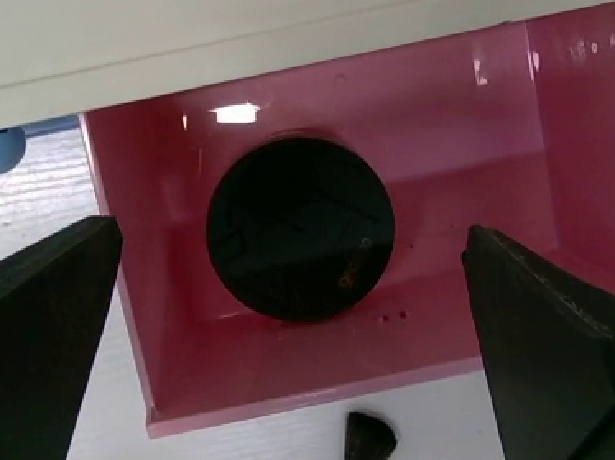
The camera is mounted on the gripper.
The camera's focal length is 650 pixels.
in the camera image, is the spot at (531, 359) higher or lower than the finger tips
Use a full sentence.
The spot at (531, 359) is lower in the camera image.
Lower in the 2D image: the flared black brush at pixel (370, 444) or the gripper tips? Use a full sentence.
In the 2D image, the flared black brush at pixel (370, 444) appears lower than the gripper tips.
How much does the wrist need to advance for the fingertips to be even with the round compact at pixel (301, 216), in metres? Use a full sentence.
Along where the gripper points, the separation between its tips and the round compact at pixel (301, 216) is 0.035 m.
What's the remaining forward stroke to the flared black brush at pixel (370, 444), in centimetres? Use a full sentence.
The approach depth from the fingertips to the flared black brush at pixel (370, 444) is about 1.6 cm.
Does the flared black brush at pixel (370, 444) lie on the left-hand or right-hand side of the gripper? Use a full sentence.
Relative to the gripper, the flared black brush at pixel (370, 444) is on the right.
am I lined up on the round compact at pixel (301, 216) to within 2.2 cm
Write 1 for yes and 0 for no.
0
